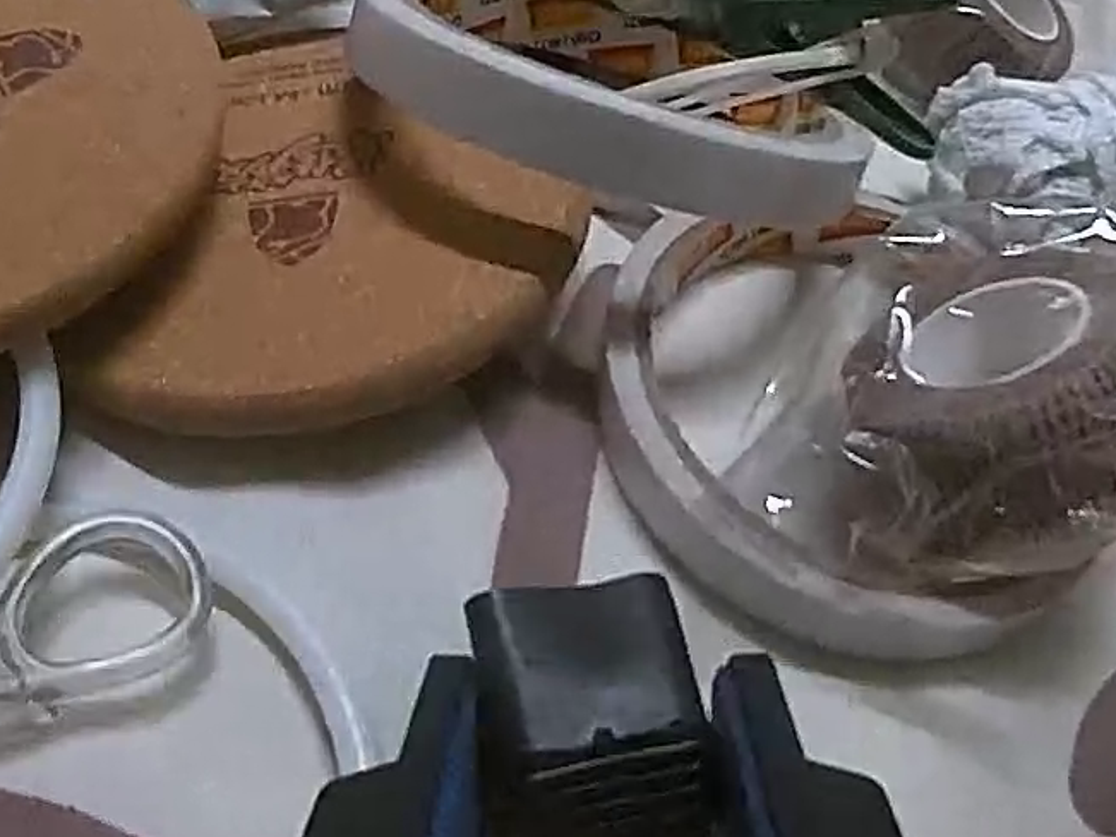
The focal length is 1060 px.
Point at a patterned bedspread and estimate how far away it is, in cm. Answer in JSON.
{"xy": [948, 688], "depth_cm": 13.9}
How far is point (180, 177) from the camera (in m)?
0.131
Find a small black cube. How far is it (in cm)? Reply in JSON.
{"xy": [592, 757], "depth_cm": 10.2}
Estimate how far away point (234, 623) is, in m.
0.125
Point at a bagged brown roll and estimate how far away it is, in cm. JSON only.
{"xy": [996, 414], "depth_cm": 12.3}
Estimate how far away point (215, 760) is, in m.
0.114
